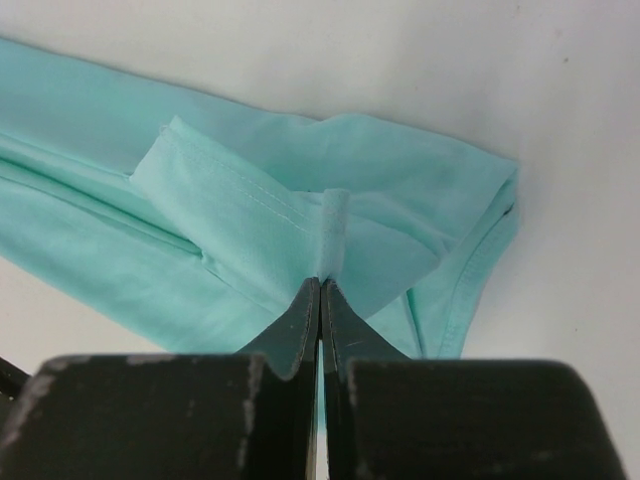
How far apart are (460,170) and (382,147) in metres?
0.055

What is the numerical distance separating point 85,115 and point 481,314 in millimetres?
413

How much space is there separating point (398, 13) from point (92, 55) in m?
0.309

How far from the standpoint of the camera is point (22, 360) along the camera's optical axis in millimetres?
460

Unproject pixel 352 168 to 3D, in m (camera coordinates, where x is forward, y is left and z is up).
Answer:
(0.281, -0.023, 0.052)

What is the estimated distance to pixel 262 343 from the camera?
0.276ft

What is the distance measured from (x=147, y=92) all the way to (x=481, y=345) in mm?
358

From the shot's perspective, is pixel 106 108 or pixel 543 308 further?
pixel 106 108

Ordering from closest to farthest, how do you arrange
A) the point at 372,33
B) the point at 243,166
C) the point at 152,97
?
the point at 243,166
the point at 372,33
the point at 152,97

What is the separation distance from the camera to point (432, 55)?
268 mm

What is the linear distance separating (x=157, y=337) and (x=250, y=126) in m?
0.222

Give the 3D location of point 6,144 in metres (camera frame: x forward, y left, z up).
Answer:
(0.431, 0.351, 0.107)

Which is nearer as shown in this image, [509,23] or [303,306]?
[303,306]

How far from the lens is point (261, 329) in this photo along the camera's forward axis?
0.336 metres

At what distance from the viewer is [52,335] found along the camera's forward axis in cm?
43.6

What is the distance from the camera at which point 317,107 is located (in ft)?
0.996

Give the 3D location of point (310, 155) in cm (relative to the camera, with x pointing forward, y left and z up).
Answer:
(29.2, 0.8, 6.4)

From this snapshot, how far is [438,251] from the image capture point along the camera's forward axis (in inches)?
9.85

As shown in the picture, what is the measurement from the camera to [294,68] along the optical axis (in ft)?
1.016

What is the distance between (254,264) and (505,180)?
6.55 inches

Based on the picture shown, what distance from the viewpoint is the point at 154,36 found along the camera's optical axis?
359 mm

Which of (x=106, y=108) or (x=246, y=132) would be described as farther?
(x=106, y=108)

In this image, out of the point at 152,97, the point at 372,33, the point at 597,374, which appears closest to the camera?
the point at 597,374
